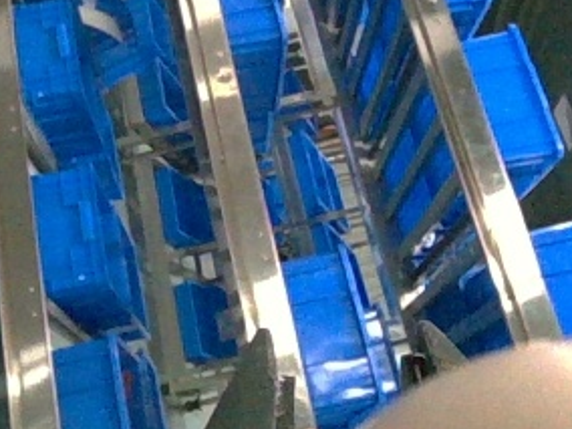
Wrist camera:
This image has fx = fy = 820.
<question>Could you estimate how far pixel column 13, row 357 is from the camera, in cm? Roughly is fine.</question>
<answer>181</answer>
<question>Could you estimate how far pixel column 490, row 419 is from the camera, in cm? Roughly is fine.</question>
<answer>7</answer>
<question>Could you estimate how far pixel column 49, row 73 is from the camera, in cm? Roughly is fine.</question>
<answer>216</answer>
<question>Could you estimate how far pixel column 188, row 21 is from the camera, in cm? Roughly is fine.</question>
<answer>200</answer>
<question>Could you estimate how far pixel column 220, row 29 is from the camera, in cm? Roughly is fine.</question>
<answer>201</answer>
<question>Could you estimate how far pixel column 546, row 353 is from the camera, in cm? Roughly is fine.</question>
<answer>8</answer>
